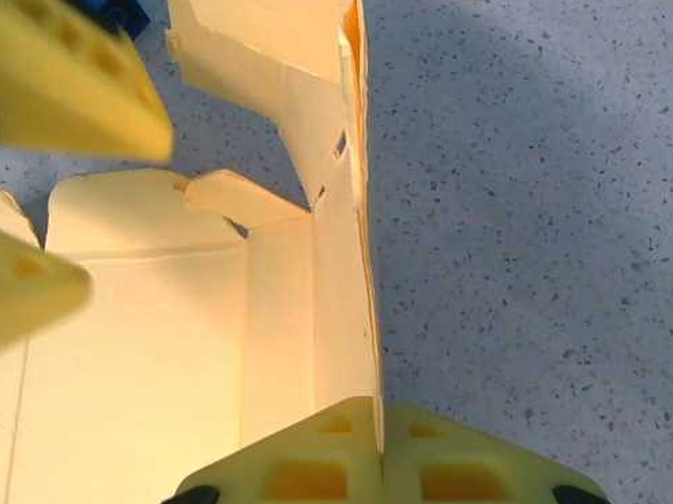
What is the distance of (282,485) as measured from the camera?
0.073 m

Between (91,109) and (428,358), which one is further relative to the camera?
(428,358)

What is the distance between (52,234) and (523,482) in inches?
9.79

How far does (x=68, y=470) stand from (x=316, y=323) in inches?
4.73

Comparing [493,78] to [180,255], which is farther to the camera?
[493,78]

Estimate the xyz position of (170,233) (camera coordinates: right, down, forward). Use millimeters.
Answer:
(-74, -9, 247)

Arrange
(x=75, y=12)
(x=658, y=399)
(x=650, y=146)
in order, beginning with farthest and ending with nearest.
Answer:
(x=650, y=146) > (x=658, y=399) > (x=75, y=12)

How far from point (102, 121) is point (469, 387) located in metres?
0.176

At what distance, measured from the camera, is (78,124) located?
0.564ft

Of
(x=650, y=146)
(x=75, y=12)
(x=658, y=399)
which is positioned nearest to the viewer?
(x=75, y=12)

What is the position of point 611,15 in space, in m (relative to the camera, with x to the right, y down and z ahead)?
(0.148, -0.128, 0.271)

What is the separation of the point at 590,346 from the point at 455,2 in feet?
0.632

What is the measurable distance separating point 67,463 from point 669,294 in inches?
10.71

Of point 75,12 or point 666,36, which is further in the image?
point 666,36

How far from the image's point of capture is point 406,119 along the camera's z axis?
0.876ft

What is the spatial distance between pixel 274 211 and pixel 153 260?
5.8 centimetres

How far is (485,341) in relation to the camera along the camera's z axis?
0.773 feet

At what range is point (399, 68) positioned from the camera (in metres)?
0.275

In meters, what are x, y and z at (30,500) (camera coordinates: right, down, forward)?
(-0.125, 0.102, 0.231)

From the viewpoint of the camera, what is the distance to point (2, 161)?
28.3 centimetres

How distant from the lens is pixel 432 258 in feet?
0.813

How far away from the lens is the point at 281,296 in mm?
236

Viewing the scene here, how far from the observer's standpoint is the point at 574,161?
0.828 feet
